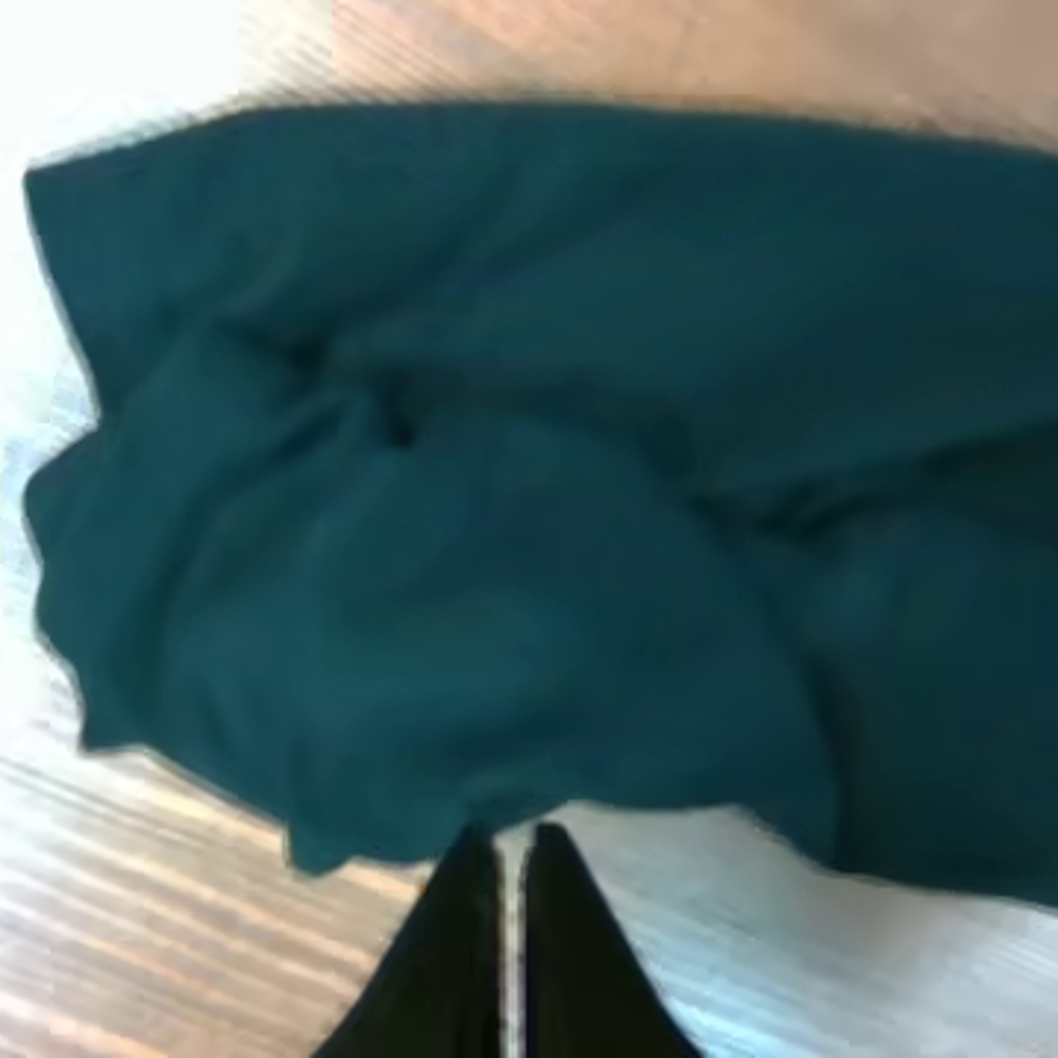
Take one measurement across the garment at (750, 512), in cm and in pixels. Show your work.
Physical size ≈ 17.7 cm
Edges: (712, 802), (802, 121)
Size in pixels = √((802 - 712)² + (802 - 121)²) = 687 px
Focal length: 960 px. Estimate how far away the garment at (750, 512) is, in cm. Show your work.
Distance from the camera = focal length × physical size / size in pixels = 960 × 17.7 / 687 = 24.7 cm
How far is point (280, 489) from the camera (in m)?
0.215
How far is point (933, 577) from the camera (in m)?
0.252
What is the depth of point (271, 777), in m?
0.228
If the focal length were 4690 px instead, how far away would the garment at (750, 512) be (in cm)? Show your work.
Distance from the camera = focal length × physical size / size in pixels = 4690 × 17.7 / 687 = 120.8 cm
